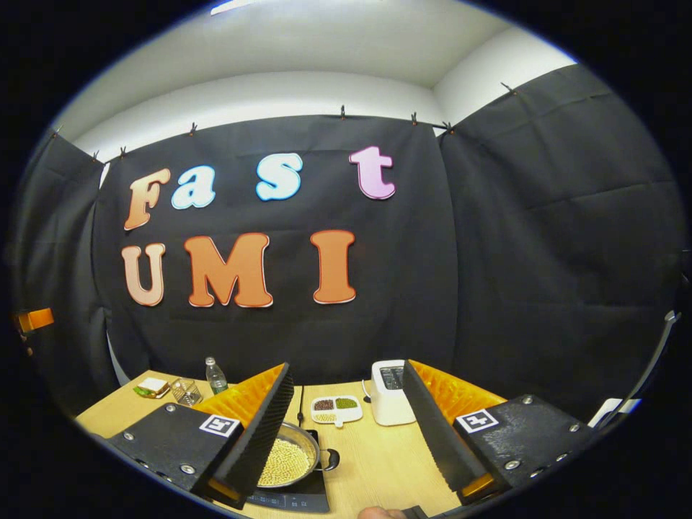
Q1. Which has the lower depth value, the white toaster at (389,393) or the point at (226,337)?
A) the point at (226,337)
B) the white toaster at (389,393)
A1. B)

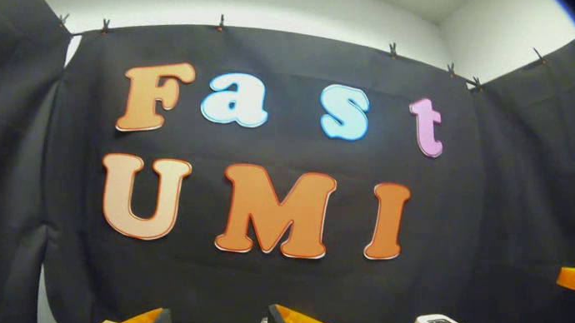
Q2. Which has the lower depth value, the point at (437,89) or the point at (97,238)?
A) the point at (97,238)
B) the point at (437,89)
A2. A)

